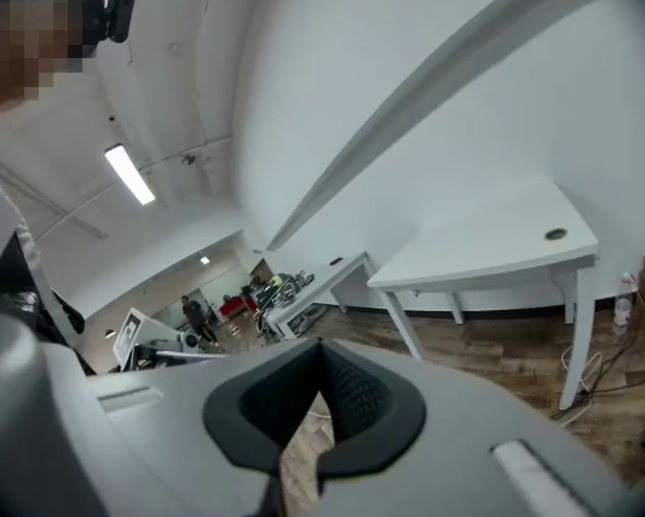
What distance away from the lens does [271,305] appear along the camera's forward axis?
4.713 ft

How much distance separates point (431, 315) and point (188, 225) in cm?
406.9

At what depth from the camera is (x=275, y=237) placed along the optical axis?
2.791 meters

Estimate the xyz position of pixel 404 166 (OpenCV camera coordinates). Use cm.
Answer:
(49.2, -54.4, 95.7)

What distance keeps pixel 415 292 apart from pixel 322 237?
4.703ft

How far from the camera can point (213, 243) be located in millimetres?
3258

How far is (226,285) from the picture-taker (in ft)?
15.818

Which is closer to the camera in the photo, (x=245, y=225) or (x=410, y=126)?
(x=410, y=126)

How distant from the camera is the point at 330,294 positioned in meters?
2.413

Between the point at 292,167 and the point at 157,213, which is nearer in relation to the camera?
the point at 292,167

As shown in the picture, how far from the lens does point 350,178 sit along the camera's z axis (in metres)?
1.321

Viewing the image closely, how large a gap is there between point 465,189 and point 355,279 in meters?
1.337

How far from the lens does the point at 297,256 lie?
9.147 feet

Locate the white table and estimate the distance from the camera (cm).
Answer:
(487, 252), 43.1 cm

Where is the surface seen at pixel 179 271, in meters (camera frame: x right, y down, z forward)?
(-4.009, 0.413, 4.360)

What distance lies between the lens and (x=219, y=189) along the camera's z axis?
332.2 cm

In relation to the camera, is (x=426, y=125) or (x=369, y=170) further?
(x=369, y=170)

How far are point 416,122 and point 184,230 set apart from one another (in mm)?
3913
